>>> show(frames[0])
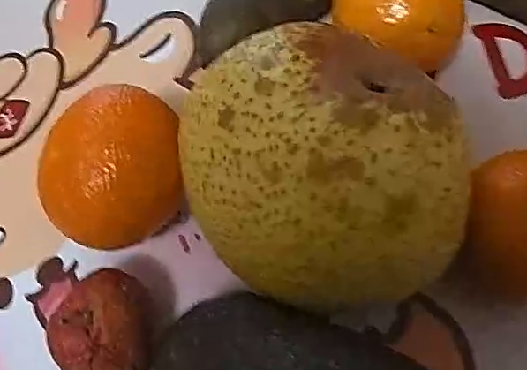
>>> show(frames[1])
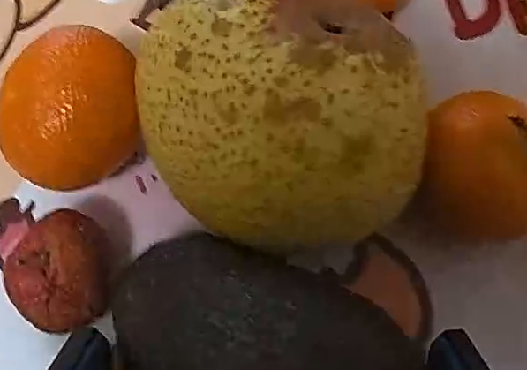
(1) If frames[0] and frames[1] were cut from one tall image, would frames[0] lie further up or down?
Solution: up
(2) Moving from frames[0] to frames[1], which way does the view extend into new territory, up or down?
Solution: down
